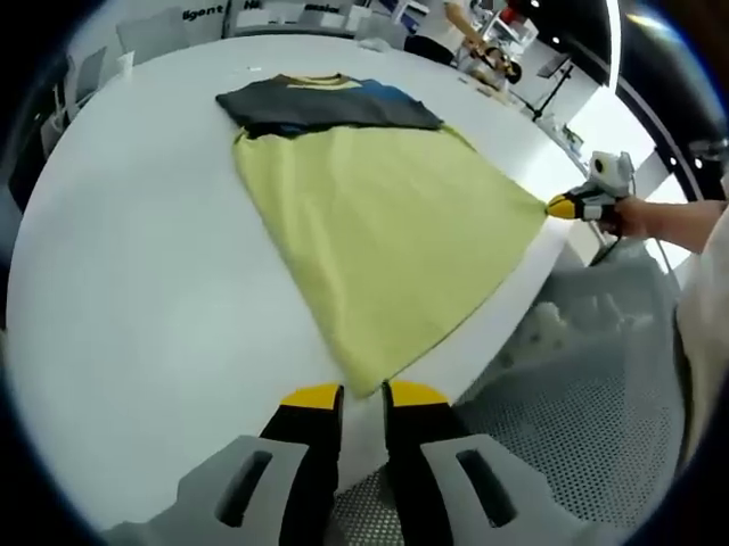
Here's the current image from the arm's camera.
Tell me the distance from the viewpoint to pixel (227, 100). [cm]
21.7 centimetres
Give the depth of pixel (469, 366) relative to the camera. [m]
0.158 metres
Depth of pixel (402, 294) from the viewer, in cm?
16.6 centimetres
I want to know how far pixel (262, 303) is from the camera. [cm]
13.5 centimetres
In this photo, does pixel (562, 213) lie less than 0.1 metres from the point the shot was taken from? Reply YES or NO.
NO
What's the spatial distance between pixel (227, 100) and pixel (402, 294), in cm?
32.5 centimetres
